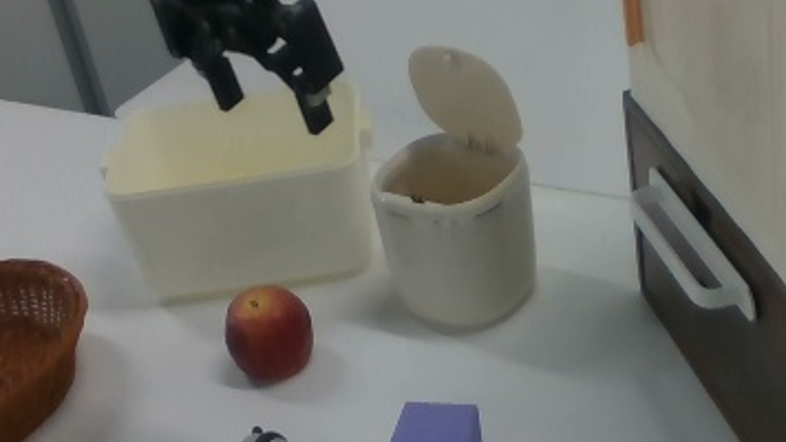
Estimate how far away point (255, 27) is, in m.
0.902
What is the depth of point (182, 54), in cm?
97.6
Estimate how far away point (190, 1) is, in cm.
87.8
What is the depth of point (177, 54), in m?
0.977
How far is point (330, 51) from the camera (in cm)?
90.5
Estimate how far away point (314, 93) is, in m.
0.926
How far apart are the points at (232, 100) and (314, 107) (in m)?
0.100
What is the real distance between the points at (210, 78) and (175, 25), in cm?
4.5
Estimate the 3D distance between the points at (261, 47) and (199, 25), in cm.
5.0
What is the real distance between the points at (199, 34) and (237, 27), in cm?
4.4
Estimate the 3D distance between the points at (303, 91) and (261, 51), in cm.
3.9
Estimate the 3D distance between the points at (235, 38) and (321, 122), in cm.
8.3
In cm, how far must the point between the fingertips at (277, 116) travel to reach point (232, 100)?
4.4
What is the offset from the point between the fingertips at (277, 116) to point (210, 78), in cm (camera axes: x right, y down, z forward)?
-4.8, -2.7, -0.2
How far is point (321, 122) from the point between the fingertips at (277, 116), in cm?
5.6
